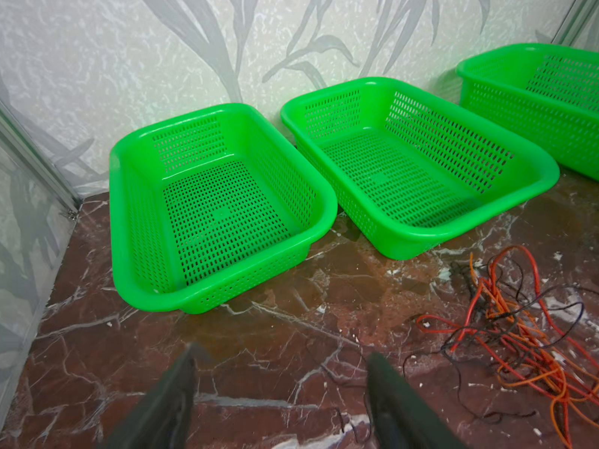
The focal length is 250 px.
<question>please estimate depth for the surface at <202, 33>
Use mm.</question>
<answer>It's roughly 417 millimeters from the lens.</answer>
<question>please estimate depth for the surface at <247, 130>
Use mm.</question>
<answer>It's roughly 492 millimeters from the lens.</answer>
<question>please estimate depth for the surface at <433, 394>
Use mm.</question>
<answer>It's roughly 268 millimeters from the lens.</answer>
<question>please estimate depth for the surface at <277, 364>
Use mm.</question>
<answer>It's roughly 286 millimeters from the lens.</answer>
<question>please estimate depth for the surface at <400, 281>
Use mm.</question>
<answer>It's roughly 350 millimeters from the lens.</answer>
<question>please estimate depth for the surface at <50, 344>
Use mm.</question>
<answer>It's roughly 300 millimeters from the lens.</answer>
